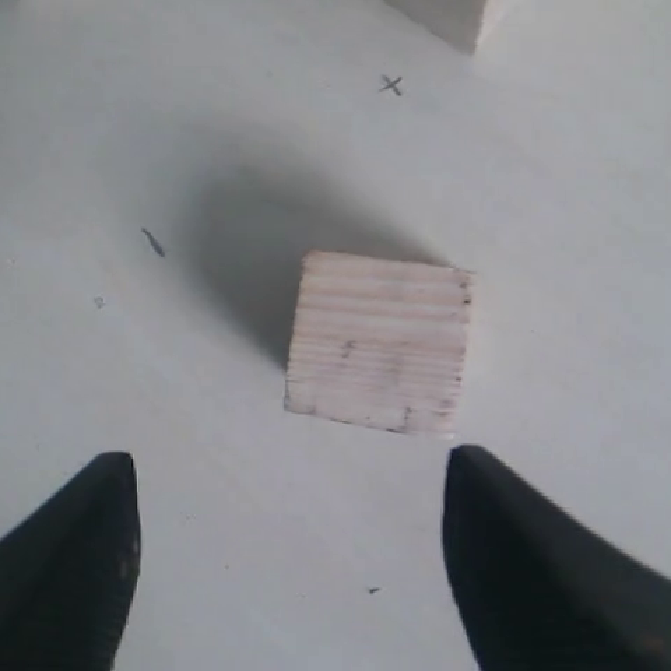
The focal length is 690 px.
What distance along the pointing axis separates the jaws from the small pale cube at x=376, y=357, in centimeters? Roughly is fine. Approximately 8 centimeters.
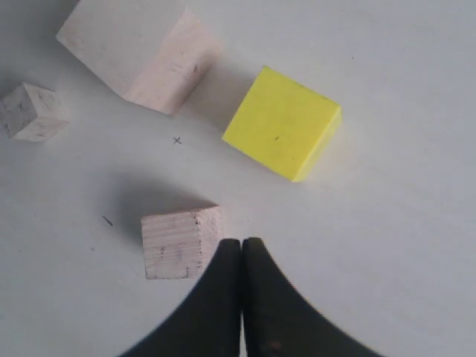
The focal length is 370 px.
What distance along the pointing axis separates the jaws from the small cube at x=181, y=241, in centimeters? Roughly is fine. Approximately 14 centimeters.
